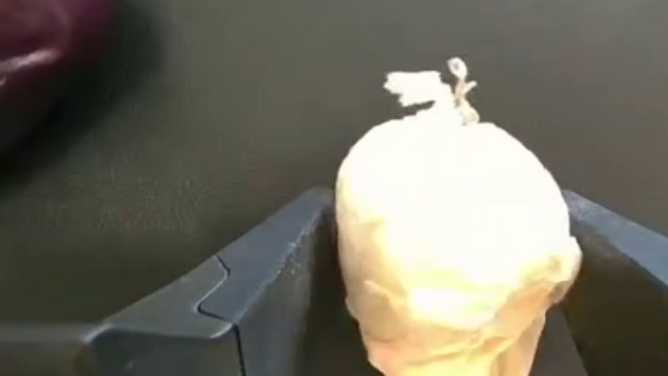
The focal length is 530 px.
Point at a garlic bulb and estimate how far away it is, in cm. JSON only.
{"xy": [450, 252], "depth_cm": 8.4}
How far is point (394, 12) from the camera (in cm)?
11.7
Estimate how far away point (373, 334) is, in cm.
8.9
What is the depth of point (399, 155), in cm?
9.3
